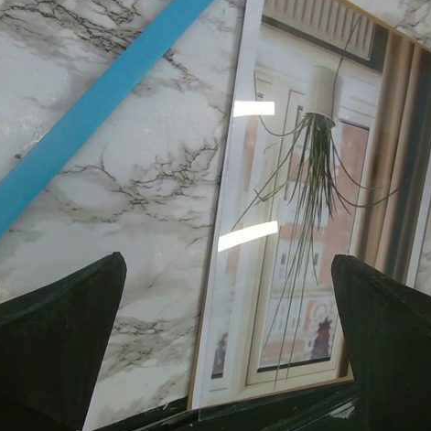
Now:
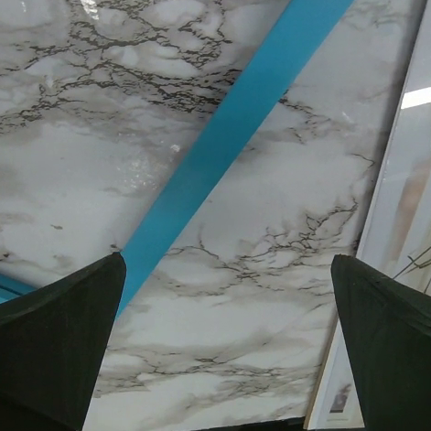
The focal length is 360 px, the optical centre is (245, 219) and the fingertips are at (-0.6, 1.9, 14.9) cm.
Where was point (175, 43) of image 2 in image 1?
[104, 4]
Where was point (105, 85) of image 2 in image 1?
[47, 16]
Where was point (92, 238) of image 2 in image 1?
out of view
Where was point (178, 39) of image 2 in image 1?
[106, 3]
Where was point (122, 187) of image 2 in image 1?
[42, 98]
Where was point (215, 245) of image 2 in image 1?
[114, 167]
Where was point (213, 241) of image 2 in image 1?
[112, 163]
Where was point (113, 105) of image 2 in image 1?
[49, 31]
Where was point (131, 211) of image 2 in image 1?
[43, 122]
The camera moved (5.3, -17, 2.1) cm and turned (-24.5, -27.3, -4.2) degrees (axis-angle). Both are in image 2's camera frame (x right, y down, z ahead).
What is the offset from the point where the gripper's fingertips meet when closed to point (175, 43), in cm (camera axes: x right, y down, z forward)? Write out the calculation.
In image 1: (104, 4)
Lens distortion: small
With the camera's turn undone = (104, 4) rotated by (24.5, 27.3, 4.2) degrees = (292, -275)
Shift in y = -275 − 43 = -318 px
Pixels from centre = -275 − 219 = -494 px
Depth = (focal length × move down − pixels from centre × move ahead) ÷ shift = (360 × (-17) − (-494) × 2.1) ÷ (-318) = (-6120 − (-1037.4)) ÷ (-318) = -5082.6 ÷ (-318) = 16.0 cm
Right of the camera = (x − centre x) × depth ÷ focal length = (175 − 245) × 16.0 ÷ 360 = -3.1 cm
Down from the camera = (y − centre y) × depth ÷ focal length = (43 − 219) × 16.0 ÷ 360 = -7.8 cm
Offset = (right, down, depth) − fingertips = (-3.1, -7.8, 16.0) − (-0.6, 1.9, 14.9) = (-2.5, -9.7, 1.1) cm
Is that point where the fingertips would close? no
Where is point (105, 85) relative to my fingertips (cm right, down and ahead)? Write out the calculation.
In image 1: (47, 16)
Lens distortion: small
With the camera's turn undone = (47, 16) rotated by (24.5, 27.3, 4.2) degrees = (224, -223)
Shift in y = -223 − 85 = -308 px
Pixels from centre = -223 − 219 = -442 px
Depth = (focal length × move down − pixels from centre × move ahead) ÷ shift = (360 × (-17) − (-442) × 2.1) ÷ (-308) = (-6120 − (-928.2)) ÷ (-308) = -5191.8 ÷ (-308) = 16.9 cm
Right of the camera ≈ -6.7 cm
Down from the camera ≈ -6.4 cm
Offset = (right, down, depth) − fingertips = (-6.7, -6.4, 16.9) − (-0.6, 1.9, 14.9) = (-6.1, -8.3, 2.0) cm
Is that point where the fingertips would close? no
